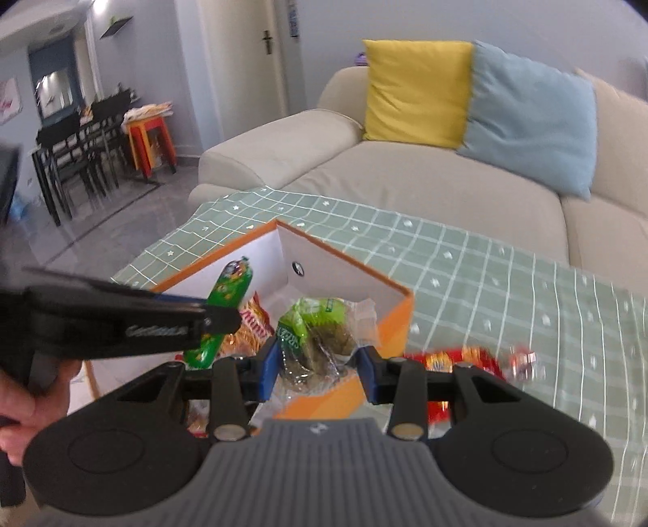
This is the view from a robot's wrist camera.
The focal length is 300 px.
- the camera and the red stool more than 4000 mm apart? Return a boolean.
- false
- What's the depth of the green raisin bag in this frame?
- 131 mm
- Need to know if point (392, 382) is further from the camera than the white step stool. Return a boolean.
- white step stool not visible
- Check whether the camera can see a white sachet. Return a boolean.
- false
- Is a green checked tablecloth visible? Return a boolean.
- true
